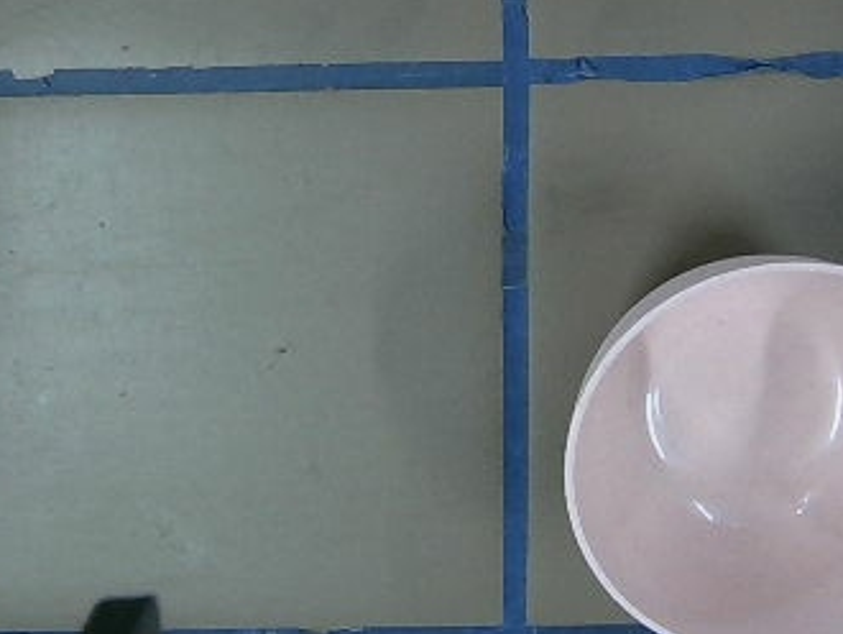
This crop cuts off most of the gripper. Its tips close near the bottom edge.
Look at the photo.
Q: Along the gripper's pointing direction, would the bowl at (782, 456) lie beyond a 0.5 metres advance?
A: No
Q: State the lateral offset of the bowl at (782, 456) with respect to the gripper tips.
A: Right by 0.129 metres
